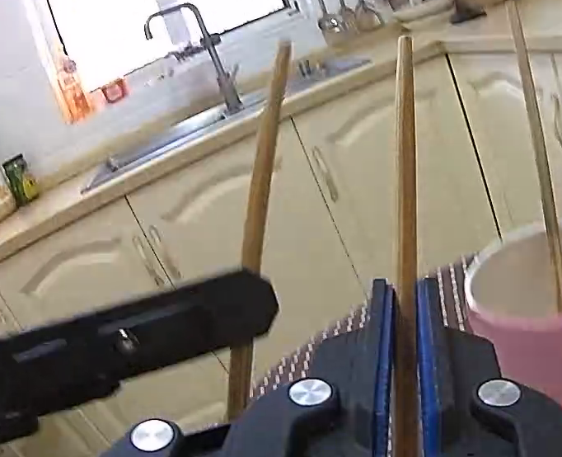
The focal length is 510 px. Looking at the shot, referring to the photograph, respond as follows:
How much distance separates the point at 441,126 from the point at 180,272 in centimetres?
76.4

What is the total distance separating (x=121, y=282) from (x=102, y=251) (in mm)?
88

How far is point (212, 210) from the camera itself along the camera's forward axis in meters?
1.197

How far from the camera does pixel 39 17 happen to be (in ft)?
5.139

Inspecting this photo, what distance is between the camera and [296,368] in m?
0.417

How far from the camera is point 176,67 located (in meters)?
1.651

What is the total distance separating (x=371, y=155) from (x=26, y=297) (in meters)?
0.949

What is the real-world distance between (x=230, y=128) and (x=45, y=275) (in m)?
0.583

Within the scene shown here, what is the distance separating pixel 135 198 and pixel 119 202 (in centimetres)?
4.1

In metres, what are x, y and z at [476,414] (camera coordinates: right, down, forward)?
(0.030, 0.031, 0.075)

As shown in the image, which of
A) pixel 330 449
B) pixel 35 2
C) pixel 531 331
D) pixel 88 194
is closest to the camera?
pixel 330 449

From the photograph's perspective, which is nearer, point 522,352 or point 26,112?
point 522,352

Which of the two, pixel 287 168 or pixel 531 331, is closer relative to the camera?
pixel 531 331

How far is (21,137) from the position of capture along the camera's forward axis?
160.4 cm

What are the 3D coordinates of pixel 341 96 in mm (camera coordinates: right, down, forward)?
(141, -317, 1190)

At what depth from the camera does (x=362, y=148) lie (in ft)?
4.053

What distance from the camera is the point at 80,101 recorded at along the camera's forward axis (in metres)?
1.628

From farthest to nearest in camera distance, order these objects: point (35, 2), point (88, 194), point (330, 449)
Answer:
1. point (35, 2)
2. point (88, 194)
3. point (330, 449)

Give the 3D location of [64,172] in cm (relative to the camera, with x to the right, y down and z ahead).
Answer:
(-76.7, -16.9, 166.5)

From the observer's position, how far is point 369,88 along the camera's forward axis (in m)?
1.198

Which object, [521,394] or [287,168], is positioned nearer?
[521,394]

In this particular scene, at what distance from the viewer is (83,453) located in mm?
1267

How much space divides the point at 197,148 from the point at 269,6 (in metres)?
0.891
